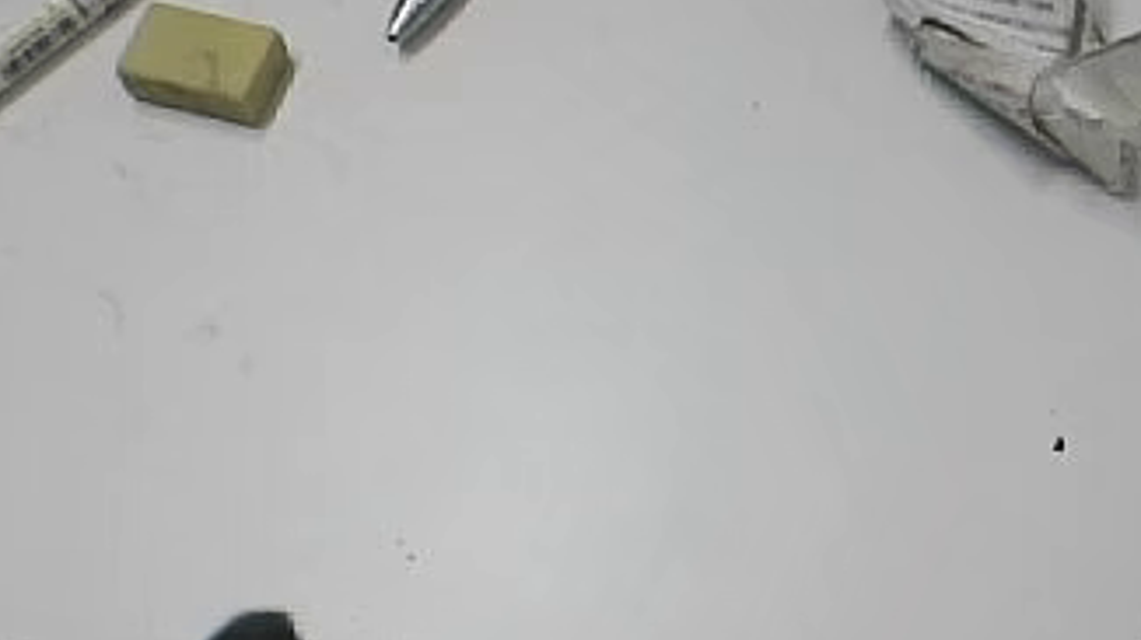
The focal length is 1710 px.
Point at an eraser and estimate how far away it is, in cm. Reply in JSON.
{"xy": [194, 61], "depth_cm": 39.1}
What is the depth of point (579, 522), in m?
0.350
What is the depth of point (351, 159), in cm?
39.1
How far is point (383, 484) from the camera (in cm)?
35.5
